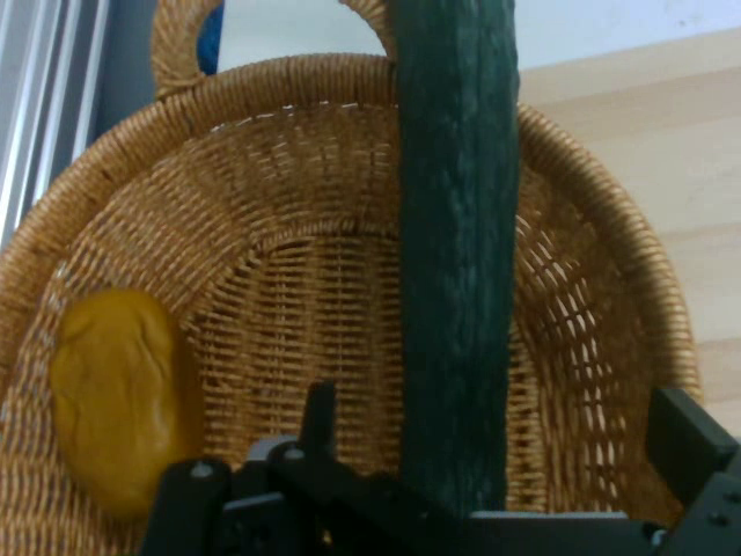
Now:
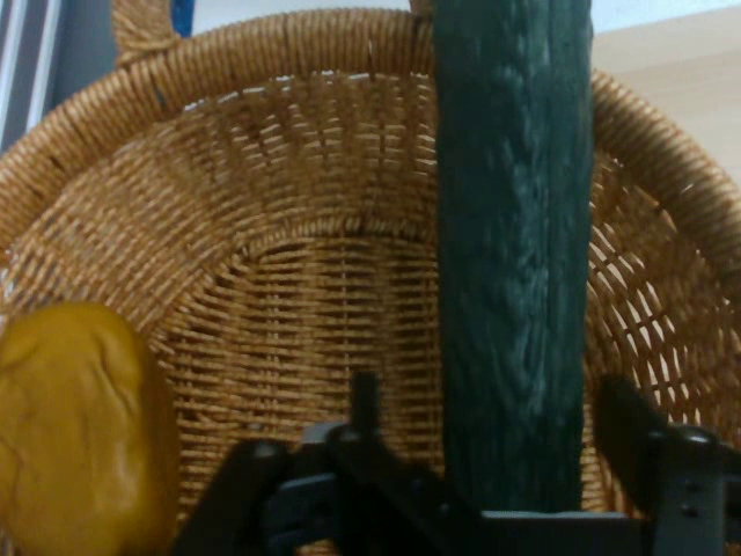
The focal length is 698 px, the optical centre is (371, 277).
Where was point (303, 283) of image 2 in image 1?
[306, 274]
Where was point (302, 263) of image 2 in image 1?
[305, 258]
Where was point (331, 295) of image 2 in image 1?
[329, 285]
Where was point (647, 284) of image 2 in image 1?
[582, 279]
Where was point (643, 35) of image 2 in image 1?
[601, 63]
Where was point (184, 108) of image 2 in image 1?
[209, 130]
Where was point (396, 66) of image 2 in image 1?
[377, 99]
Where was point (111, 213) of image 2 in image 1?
[150, 215]
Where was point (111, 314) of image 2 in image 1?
[150, 298]
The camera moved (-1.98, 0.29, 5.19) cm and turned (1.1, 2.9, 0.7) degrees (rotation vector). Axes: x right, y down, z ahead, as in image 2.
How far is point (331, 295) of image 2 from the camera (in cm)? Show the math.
Same point in image 1: (329, 285)
Lens distortion: small
Without the rotation = (329, 285) rotated by (-1.1, -2.9, -0.7) degrees = (294, 299)
Disparity in x = 294 - 331 = -37 px
Pixels from centre = 294 - 371 = -77 px
Depth = (focal length * move right - pixels from centre * move ahead) / disparity = (698 * (-1.98) - (-77) * 5.19) / (-37) = (-1382.04 - (-399.63)) / (-37) = -982.41 / (-37) = 26.6 cm
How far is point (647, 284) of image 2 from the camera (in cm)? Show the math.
Same point in image 1: (582, 279)
Lens distortion: small
Without the rotation = (582, 279) rotated by (-1.1, -2.9, -0.7) degrees = (544, 290)
Disparity in x = 544 - 647 = -103 px
Pixels from centre = 544 - 371 = 173 px
Depth = (focal length * move right - pixels from centre * move ahead) / disparity = (698 * (-1.98) - 173 * 5.19) / (-103) = (-1382.04 - 897.87) / (-103) = -2279.91 / (-103) = 22.1 cm
